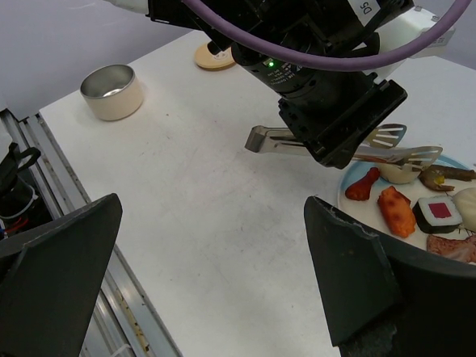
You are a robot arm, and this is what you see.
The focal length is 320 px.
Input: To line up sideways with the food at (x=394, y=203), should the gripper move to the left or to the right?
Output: right
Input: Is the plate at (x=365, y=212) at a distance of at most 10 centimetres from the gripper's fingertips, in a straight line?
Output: no
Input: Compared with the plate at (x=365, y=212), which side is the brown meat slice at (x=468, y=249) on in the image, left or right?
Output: right
